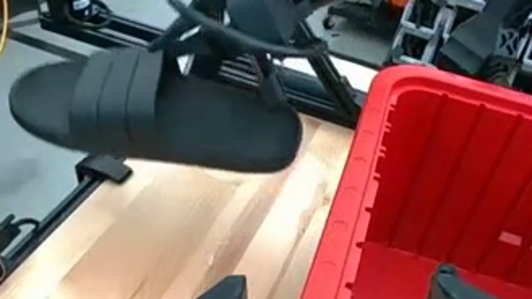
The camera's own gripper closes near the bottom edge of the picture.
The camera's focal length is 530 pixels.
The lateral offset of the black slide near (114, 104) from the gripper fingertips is 152mm to the left.
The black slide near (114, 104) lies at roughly 440mm from the camera.
